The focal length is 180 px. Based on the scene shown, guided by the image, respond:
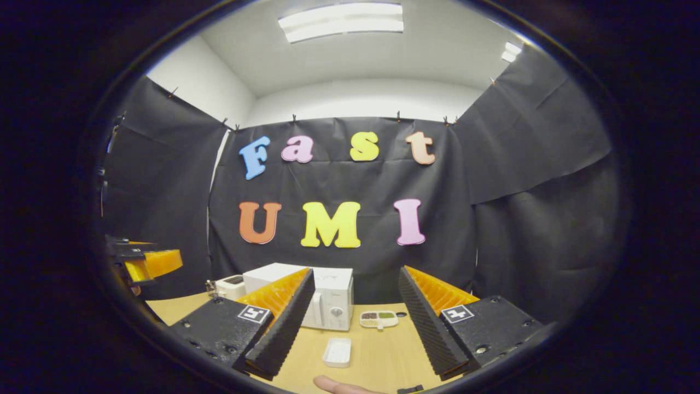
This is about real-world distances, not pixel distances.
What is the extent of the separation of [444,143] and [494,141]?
0.418 m

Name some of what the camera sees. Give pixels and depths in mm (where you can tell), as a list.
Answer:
- empty white tray (337, 352)
- microwave (331, 301): 517 mm

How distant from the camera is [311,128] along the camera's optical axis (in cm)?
121.2

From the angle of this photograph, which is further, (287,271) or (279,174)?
(279,174)

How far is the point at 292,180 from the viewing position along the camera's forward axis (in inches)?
44.23

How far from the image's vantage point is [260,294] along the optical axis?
0.090m

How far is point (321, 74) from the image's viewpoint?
174.4 centimetres

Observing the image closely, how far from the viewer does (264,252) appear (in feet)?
3.298

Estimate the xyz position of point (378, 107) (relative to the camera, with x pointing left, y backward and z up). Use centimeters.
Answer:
(-27.0, -152.3, 106.7)

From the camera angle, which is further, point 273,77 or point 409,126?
point 273,77

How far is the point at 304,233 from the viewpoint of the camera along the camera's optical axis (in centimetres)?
103.1

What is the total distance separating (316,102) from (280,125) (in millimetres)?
716

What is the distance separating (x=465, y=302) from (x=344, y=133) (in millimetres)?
1305

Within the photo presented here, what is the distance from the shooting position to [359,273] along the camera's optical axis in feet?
3.087

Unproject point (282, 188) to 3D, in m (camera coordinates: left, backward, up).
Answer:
(0.470, -1.111, 0.091)

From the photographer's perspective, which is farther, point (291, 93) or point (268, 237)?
point (291, 93)

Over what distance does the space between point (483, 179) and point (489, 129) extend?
0.383 metres

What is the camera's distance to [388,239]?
983 mm
